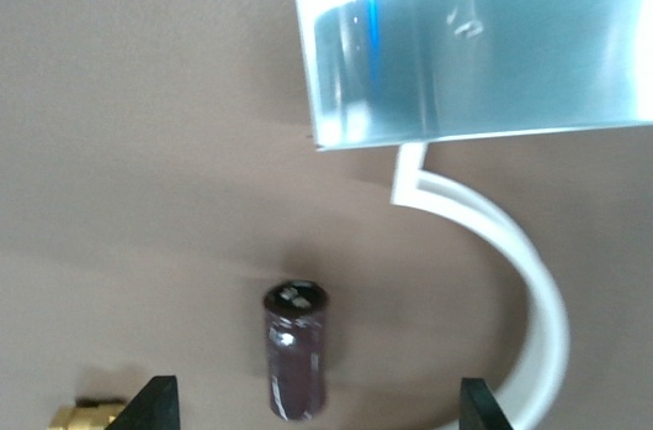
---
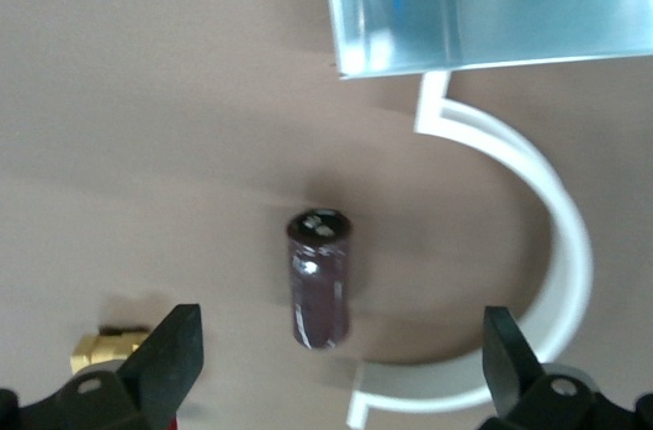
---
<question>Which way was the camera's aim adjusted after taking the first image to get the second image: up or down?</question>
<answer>Down</answer>
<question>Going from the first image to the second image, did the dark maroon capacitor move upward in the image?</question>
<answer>Yes</answer>
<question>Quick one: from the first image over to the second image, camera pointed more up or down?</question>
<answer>Down</answer>
